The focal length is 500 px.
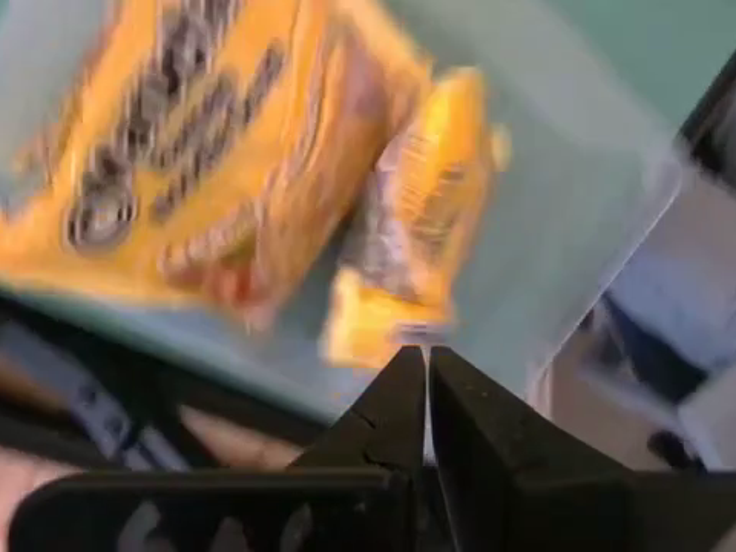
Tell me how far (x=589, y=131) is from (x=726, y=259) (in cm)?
38.2

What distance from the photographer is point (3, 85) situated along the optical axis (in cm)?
20.7

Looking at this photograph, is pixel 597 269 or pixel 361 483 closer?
pixel 361 483

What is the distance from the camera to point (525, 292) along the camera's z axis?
1.034 feet

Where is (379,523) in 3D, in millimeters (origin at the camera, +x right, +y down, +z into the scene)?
(1, 18, 36)

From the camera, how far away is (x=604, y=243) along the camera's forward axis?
316mm

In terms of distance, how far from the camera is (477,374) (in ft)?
0.29

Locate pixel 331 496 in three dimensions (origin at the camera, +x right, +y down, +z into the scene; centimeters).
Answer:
(-0.3, 1.6, 3.5)

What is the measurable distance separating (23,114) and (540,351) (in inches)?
12.16

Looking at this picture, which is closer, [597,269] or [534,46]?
[534,46]

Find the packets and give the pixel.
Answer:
[193,169]

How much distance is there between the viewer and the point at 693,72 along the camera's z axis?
286mm

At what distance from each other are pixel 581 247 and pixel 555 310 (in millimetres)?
44

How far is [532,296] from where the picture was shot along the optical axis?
0.32 m

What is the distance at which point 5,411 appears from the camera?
24.4cm

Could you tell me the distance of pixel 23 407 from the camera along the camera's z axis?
251 millimetres

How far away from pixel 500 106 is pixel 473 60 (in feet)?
0.09

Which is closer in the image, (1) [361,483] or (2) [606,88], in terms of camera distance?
(1) [361,483]
